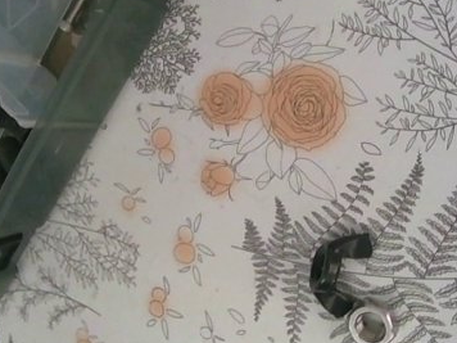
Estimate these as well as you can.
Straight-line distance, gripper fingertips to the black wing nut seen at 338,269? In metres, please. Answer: 0.132 metres
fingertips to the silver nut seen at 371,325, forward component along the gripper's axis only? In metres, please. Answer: 0.089 metres
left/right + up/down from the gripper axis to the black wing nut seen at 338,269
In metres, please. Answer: 0.044 metres right / 0.077 metres down
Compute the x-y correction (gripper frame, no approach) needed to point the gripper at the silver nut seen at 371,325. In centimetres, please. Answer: 6.0 centimetres right / 10.1 centimetres down
